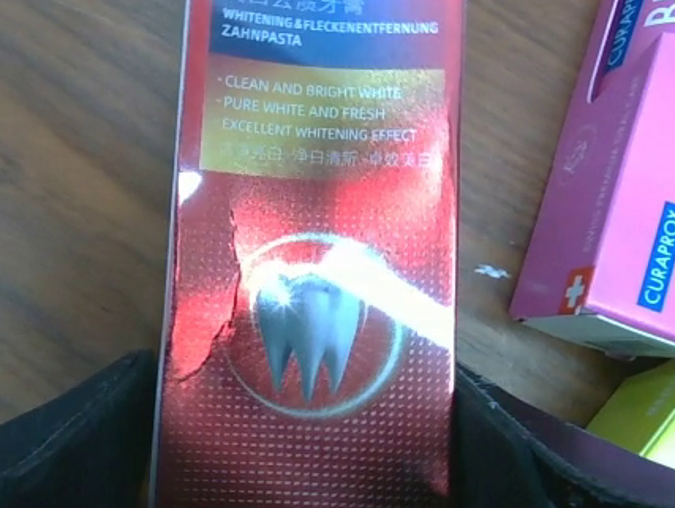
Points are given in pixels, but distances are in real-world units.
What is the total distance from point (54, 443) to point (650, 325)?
4.41 inches

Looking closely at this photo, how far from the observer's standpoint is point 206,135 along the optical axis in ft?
0.384

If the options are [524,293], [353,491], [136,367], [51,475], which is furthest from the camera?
[524,293]

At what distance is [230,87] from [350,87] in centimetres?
2.3

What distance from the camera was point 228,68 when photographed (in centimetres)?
12.0

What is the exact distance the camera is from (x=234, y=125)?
0.387 ft

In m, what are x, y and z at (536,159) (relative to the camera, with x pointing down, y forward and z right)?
(-0.025, 0.169, 0.052)

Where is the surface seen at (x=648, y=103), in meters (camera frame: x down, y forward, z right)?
(-0.031, 0.135, 0.064)

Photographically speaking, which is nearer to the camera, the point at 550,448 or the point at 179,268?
the point at 550,448

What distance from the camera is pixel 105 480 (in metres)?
0.106

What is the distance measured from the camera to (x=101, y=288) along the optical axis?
15.0 cm

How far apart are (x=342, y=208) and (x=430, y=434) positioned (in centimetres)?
4.4

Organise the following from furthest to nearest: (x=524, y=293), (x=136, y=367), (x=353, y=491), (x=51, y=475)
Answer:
(x=524, y=293), (x=136, y=367), (x=353, y=491), (x=51, y=475)

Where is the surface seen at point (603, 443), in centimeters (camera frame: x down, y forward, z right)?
(2.7, 9.1, 3.8)

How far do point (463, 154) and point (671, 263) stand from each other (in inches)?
2.28

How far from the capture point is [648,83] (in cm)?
13.6

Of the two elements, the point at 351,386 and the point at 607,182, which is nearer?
the point at 351,386

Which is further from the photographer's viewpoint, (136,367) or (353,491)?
(136,367)

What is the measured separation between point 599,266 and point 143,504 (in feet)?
0.371

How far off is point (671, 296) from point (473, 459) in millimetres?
56

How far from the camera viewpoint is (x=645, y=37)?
0.507ft

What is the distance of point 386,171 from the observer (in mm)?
120

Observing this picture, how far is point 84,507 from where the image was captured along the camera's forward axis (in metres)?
0.095
